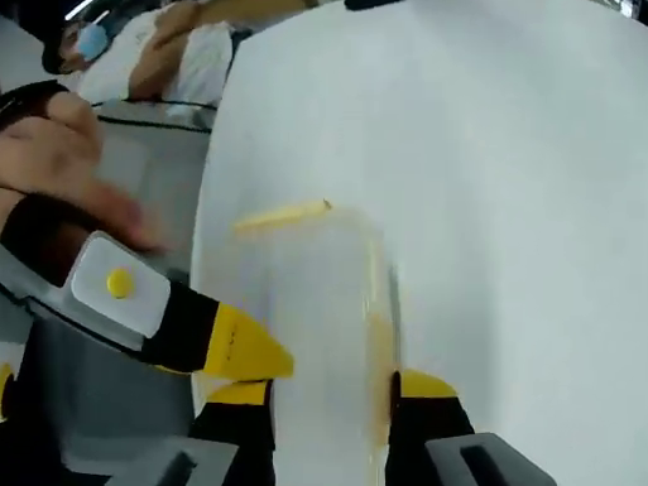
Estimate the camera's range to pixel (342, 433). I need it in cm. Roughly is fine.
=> Maybe 17 centimeters.
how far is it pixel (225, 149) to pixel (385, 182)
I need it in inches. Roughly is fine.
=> Just about 8 inches.
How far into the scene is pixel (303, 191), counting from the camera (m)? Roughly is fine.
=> Roughly 0.24 meters from the viewpoint.
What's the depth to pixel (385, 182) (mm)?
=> Estimated at 209 millimeters.
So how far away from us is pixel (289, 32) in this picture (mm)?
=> 348 millimeters.
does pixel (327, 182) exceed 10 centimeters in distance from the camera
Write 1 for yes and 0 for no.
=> 1
